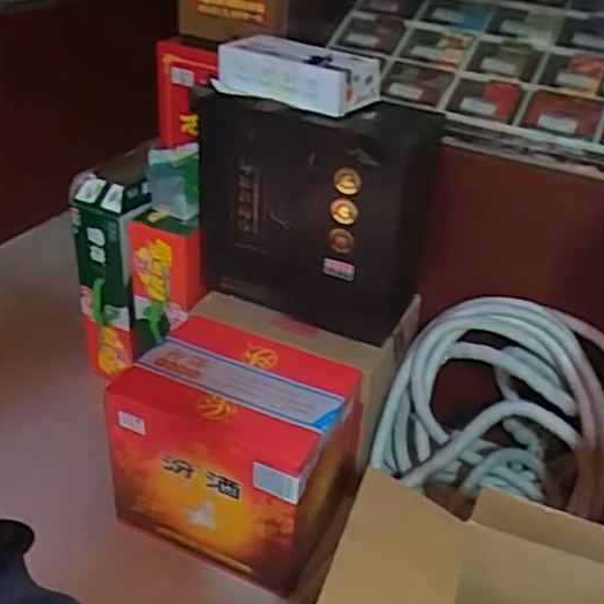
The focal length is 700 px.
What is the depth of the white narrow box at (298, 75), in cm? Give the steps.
Opposite edges: (217, 60), (381, 95)
True span ≈ 26.1 cm
Span in the image = √((381 - 217)² + (95 - 60)²) = 168 px
Distance = focal length × true span / span in the image = 700 × 26.1 / 168 = 108.8 cm
